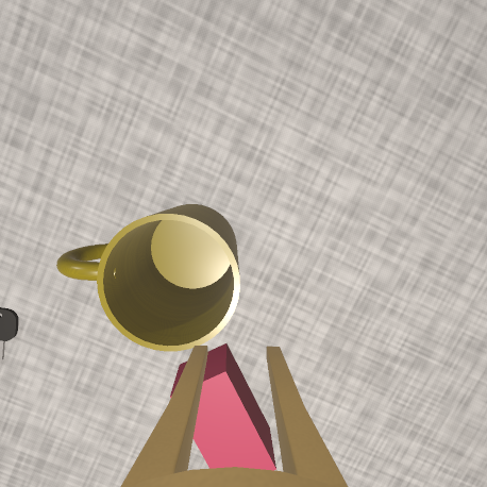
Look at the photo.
The displacement from the fingertips to the mug in the end-effector frame is 56 mm left, 4 mm up and 110 mm forward.
In this image, the surface at (371, 91) sits on the gripper's right.
In tool coordinates, the vertical delta from the gripper's pointing axis to the block is 89 mm down.
